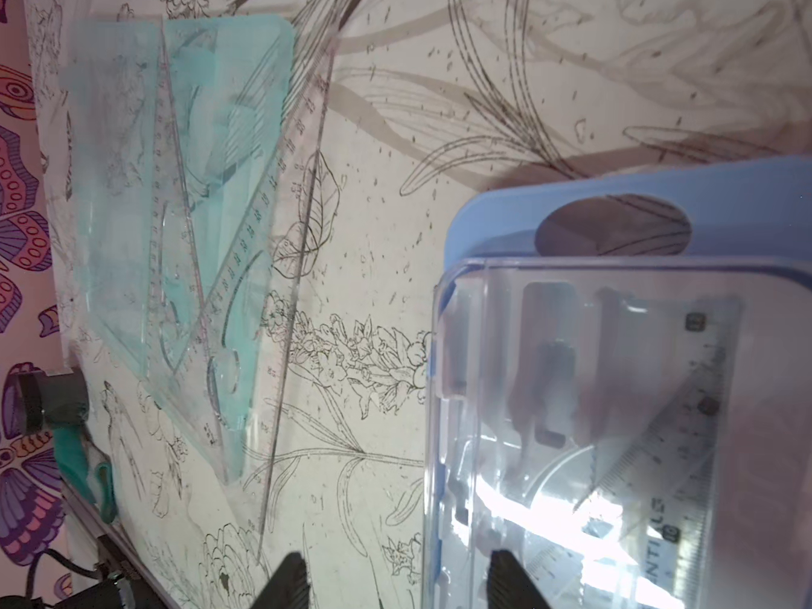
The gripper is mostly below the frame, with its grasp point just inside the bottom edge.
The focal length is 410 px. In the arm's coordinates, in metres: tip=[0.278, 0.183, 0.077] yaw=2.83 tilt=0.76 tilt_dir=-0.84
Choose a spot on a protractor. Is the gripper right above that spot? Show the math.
Protractor: at (561, 473)
Spot straight below the gripper: (499, 494)
Error right in the picture: about 0.018 m
Error up in the picture: about 0.011 m
Picture right, in the arm's axes = (cos(yaw), sin(yaw)) = (cos(2.83), sin(2.83)) = (-0.952, 0.307)
Picture up, in the arm's axes = (-sin(yaw), cos(yaw)) = (-0.307, -0.952)
Move = error right * picture right + error up * picture up = 0.018 * (-0.952, 0.307) + 0.011 * (-0.307, -0.952) = (-0.021, -0.005) m
New position = tip + move = (0.278, 0.183) + (-0.021, -0.005) = (0.257, 0.178) m
Length of the move = sqrt((-0.021)^2 + (-0.005)^2) = 0.022 m
Lined up (within 0.02 m)? 0.022 >= 0.02, so no
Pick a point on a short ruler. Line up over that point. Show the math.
Short ruler: at (698, 522)
Spot straight below the gripper: (499, 494)
Error right in the picture: about 0.052 m
Error up in the picture: about 0.008 m, ignoring height (the point only appears below the landing spot because of the viewpoint)
Picture right, in the arm's axes = (cos(yaw), sin(yaw)) = (cos(2.83), sin(2.83)) = (-0.952, 0.307)
Picture up, in the arm's axes = (-sin(yaw), cos(yaw)) = (-0.307, -0.952)
Move = error right * picture right + error up * picture up = 0.052 * (-0.952, 0.307) + 0.008 * (-0.307, -0.952) = (-0.052, 0.008) m
New position = tip + move = (0.278, 0.183) + (-0.052, 0.008) = (0.226, 0.191) m
Length of the move = sqrt((-0.052)^2 + 0.008^2) = 0.053 m
Lined up already (within 0.02 m)? 0.053 >= 0.02, so no
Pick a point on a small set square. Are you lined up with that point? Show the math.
Small set square: at (660, 429)
Spot straight below the gripper: (499, 494)
Error right in the picture: about 0.043 m
Error up in the picture: about 0.029 m
Picture right, in the arm's axes = (cos(yaw), sin(yaw)) = (cos(2.83), sin(2.83)) = (-0.952, 0.307)
Picture up, in the arm's axes = (-sin(yaw), cos(yaw)) = (-0.307, -0.952)
Move = error right * picture right + error up * picture up = 0.043 * (-0.952, 0.307) + 0.029 * (-0.307, -0.952) = (-0.050, -0.014) m
New position = tip + move = (0.278, 0.183) + (-0.050, -0.014) = (0.228, 0.169) m
Length of the move = sqrt((-0.050)^2 + (-0.014)^2) = 0.052 m
Lined up (within 0.02 m)? 0.052 >= 0.02, so no
